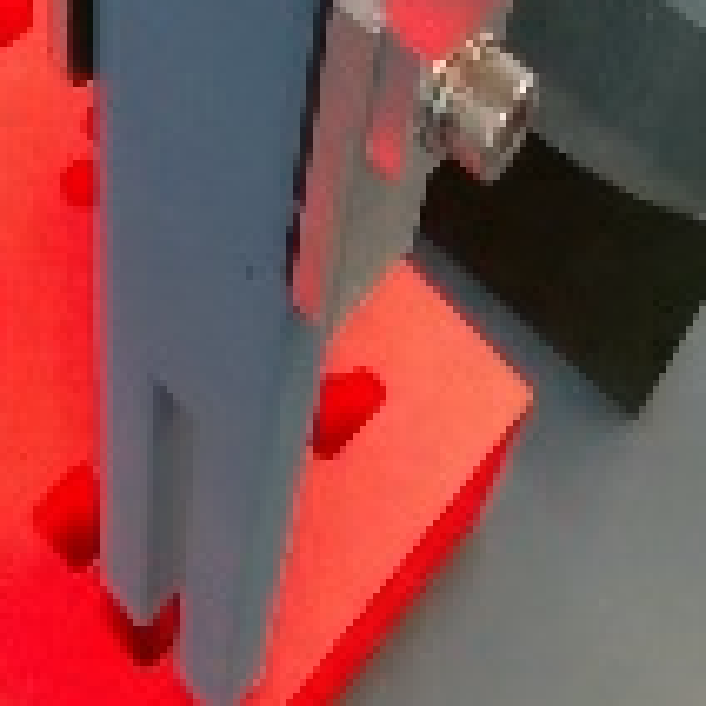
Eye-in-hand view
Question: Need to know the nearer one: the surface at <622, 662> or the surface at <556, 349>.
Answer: the surface at <622, 662>

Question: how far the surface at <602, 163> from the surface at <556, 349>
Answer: 2.7 inches

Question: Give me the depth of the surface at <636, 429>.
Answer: 14.2 inches

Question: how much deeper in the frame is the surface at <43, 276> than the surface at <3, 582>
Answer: 1.6 inches

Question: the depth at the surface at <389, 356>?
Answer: 11.5 inches

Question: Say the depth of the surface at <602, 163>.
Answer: 16.0 inches

